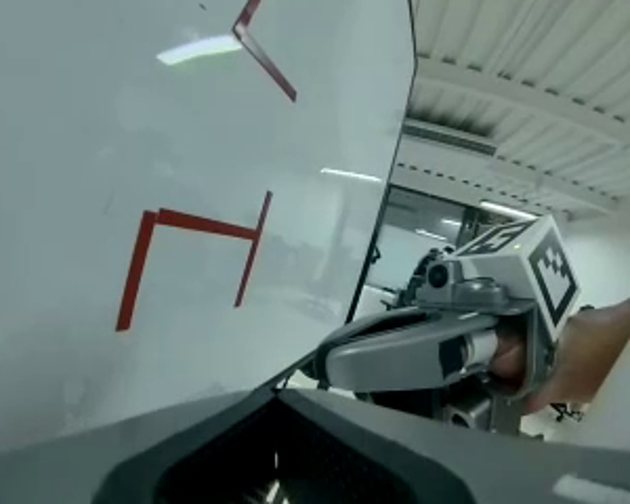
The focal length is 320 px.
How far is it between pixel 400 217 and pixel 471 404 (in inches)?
195.22

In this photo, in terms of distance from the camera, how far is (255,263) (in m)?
0.325

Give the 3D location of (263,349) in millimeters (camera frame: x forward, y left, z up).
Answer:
(414, 68, -133)

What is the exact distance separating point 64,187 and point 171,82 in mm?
89

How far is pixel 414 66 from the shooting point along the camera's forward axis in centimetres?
91.4

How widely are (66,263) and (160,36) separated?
13.6 centimetres

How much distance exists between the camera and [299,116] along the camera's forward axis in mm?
322

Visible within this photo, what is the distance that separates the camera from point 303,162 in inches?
14.37

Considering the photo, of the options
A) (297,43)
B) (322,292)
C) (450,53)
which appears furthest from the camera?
(450,53)

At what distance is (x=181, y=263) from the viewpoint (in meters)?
0.219

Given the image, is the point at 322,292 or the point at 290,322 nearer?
the point at 290,322

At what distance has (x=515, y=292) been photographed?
0.623ft

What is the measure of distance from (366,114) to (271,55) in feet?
1.103

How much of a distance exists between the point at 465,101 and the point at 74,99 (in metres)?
3.387

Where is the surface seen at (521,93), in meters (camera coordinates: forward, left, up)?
(2.290, -1.769, 1.304)

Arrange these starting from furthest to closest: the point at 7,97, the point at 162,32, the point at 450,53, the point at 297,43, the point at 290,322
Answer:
the point at 450,53, the point at 290,322, the point at 297,43, the point at 162,32, the point at 7,97

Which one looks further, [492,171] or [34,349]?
[492,171]

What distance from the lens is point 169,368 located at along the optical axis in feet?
0.778

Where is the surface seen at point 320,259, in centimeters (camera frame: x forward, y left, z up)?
(53.1, -0.9, -1.2)

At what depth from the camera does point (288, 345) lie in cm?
51.4

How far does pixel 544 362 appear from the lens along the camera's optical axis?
0.176 m

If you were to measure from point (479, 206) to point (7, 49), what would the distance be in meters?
5.193

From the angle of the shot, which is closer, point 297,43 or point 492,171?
point 297,43
